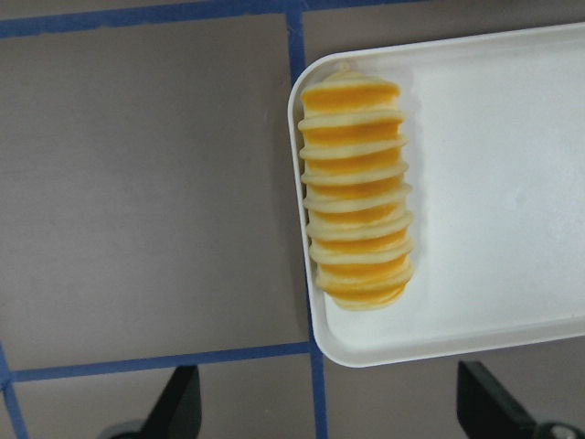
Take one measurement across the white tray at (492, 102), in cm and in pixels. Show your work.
Actual size ~ 22.5 cm
Edges: (432, 42), (469, 351)
Size in the image = sqrt((469 - 432)**2 + (351 - 42)**2) = 311 px
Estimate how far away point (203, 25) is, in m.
0.258
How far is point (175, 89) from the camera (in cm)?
26.8
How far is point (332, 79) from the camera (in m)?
0.249
